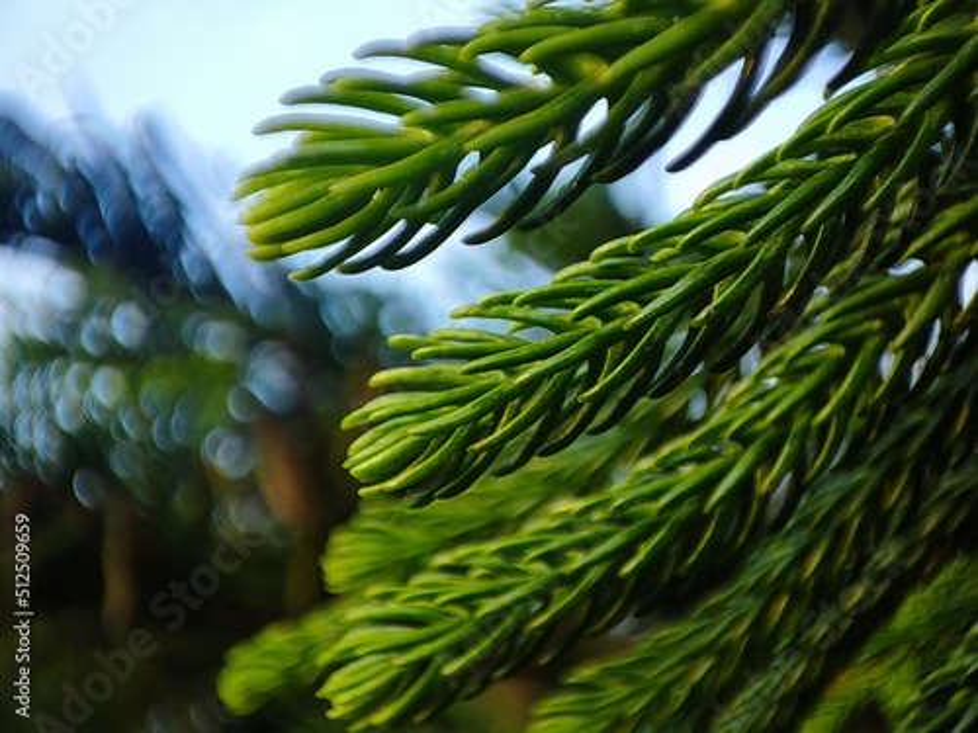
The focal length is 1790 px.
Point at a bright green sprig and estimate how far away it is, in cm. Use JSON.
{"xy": [488, 503], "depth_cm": 25.8}
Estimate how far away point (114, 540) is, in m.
0.361
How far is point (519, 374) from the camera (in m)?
0.186
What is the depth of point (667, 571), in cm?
20.6
